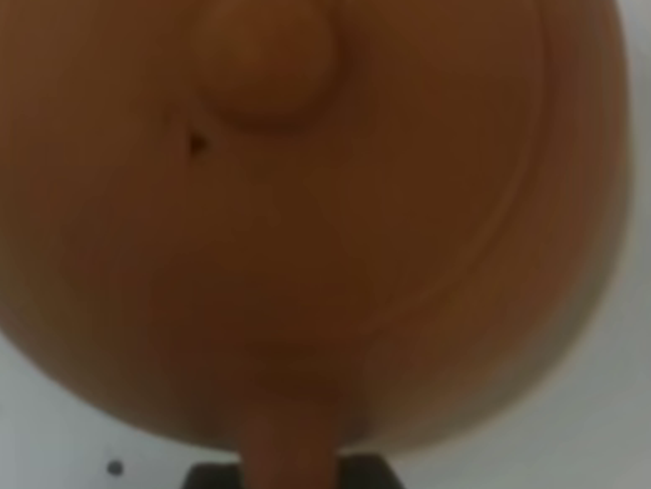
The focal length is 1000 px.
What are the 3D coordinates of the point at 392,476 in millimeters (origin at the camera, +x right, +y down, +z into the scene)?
(7, 24, 107)

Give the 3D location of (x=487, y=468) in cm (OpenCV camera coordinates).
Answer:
(3.0, 4.2, 19.3)

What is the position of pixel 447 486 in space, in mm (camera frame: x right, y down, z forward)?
(23, 45, 192)

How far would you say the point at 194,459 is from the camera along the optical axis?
0.618 ft

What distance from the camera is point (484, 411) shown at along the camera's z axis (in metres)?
0.189

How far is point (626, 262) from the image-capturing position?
0.652 feet

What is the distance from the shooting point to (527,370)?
18.9cm

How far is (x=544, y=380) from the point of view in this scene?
0.194m

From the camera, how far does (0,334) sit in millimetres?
187

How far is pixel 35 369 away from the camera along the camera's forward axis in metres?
0.184

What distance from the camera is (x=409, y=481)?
192mm

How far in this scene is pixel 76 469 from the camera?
18.7 centimetres
